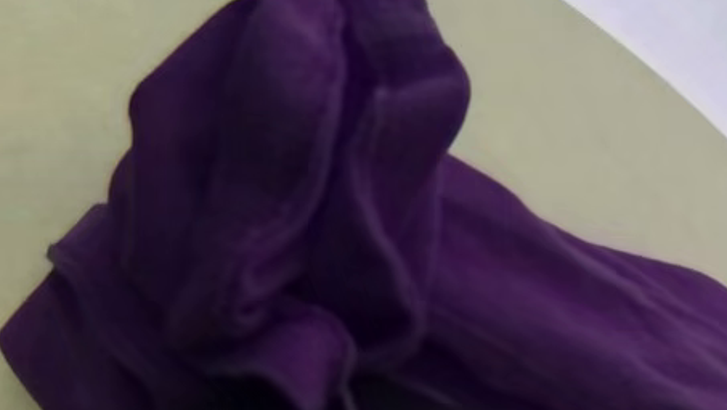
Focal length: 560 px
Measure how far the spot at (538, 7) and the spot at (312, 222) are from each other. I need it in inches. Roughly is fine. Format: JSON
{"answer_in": 12}
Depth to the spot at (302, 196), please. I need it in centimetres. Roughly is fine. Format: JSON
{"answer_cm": 10}
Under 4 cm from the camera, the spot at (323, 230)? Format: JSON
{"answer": false}
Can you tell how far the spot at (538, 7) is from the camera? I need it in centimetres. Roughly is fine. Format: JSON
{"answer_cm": 33}
